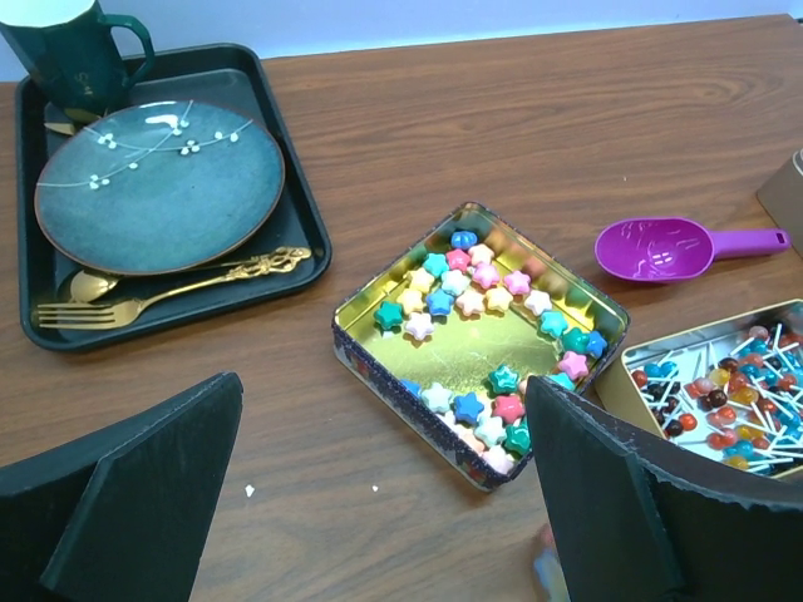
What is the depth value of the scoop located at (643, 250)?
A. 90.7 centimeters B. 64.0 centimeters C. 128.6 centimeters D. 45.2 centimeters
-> D
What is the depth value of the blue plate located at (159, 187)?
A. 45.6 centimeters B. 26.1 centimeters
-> A
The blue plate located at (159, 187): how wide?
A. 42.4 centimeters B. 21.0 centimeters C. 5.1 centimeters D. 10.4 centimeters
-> B
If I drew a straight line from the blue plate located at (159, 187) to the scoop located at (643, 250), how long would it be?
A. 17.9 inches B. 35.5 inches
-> A
